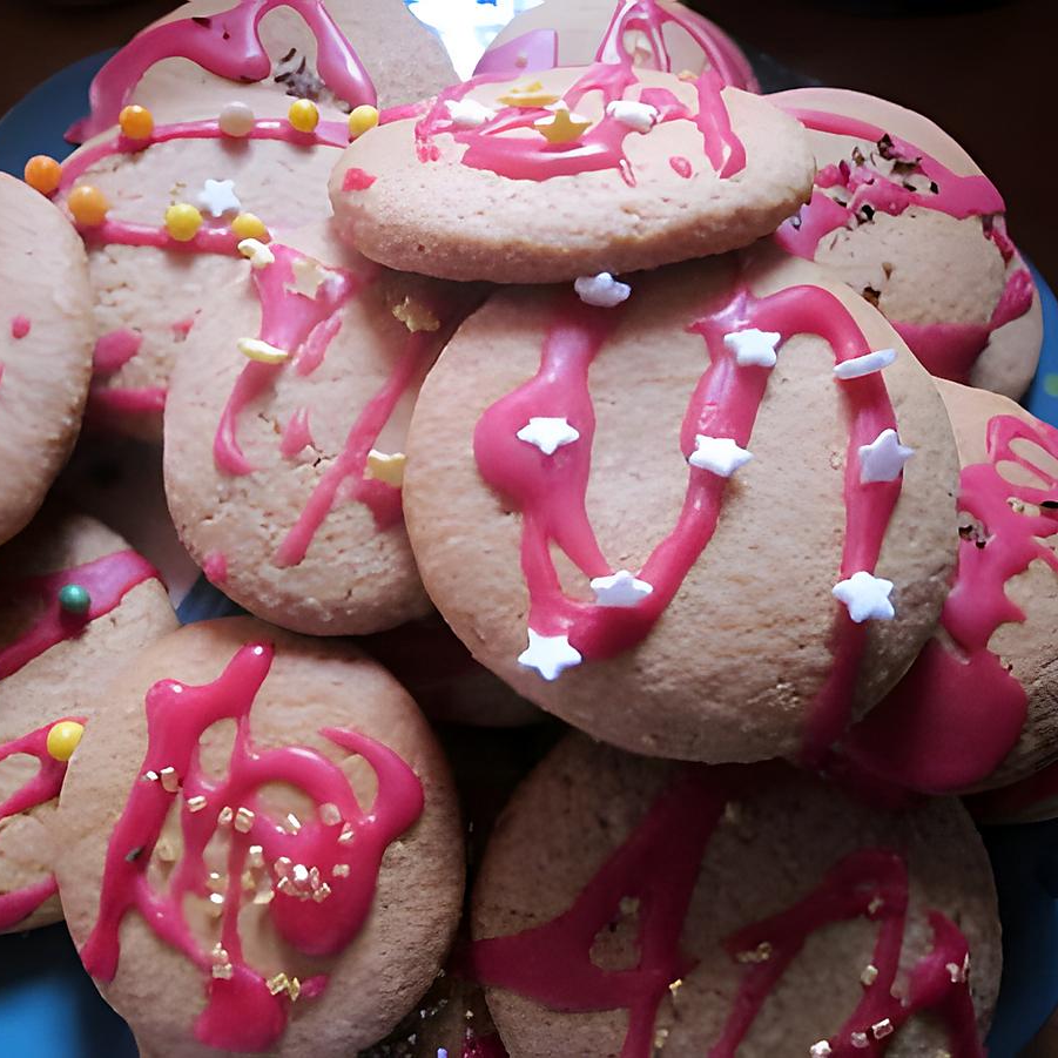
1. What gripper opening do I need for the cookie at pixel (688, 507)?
The width of the cookie at pixel (688, 507) is 7.4 cm.
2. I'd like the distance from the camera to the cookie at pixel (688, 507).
The cookie at pixel (688, 507) appears at a camera distance of 20.5 cm.
